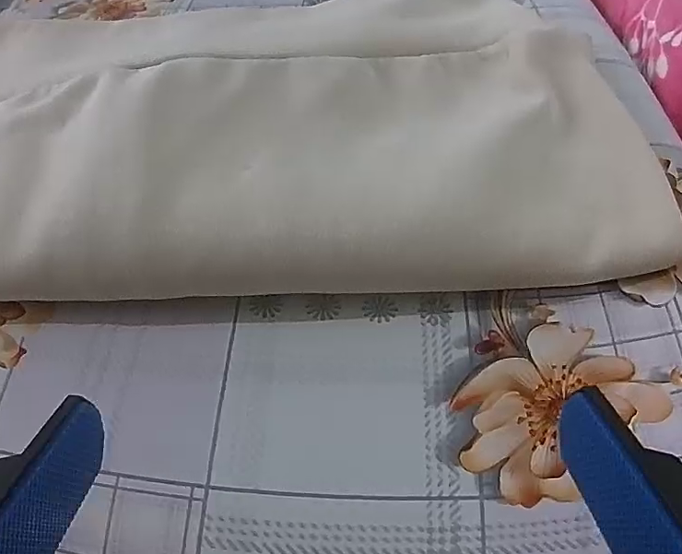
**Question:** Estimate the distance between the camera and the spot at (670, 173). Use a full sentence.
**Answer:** Measured from the camera, the spot at (670, 173) is 279 mm away.

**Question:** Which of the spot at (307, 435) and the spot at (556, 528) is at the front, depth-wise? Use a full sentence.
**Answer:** For the spot at (307, 435) versus the spot at (556, 528), closer to the camera is the spot at (556, 528).

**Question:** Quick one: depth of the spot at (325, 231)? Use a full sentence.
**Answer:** The spot at (325, 231) lies at roughly 222 mm from the camera.

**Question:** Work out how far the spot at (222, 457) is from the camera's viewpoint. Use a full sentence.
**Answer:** Looking through the camera, the spot at (222, 457) is about 200 mm away.

